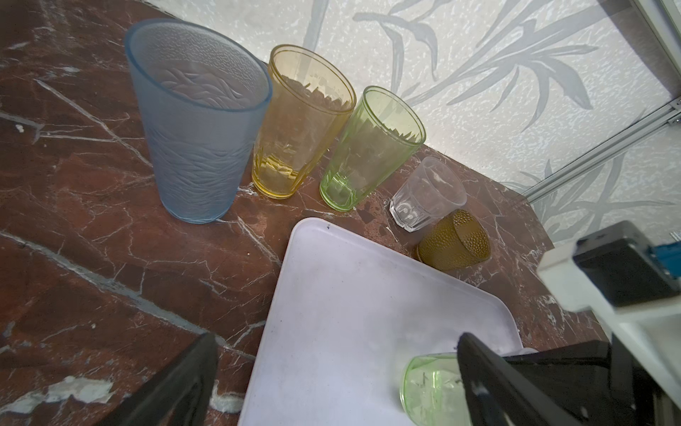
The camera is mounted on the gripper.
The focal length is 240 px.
> Would moving the dimpled amber tumbler at <455, 246> leftward in the camera view bring it horizontally closer to the tall grey-blue tumbler at <202, 83>?
a) yes
b) no
a
> If the picture were flipped upside down, would the dimpled amber tumbler at <455, 246> be below the tall grey-blue tumbler at <202, 83>?
a) yes
b) no
b
> If the arm slides the dimpled amber tumbler at <455, 246> to the right in the image, does that move it away from or toward the tall grey-blue tumbler at <202, 83>?
a) toward
b) away from
b
> Scanning the photo from top to bottom, do you reach the dimpled amber tumbler at <455, 246> before the tall grey-blue tumbler at <202, 83>?
a) yes
b) no
b
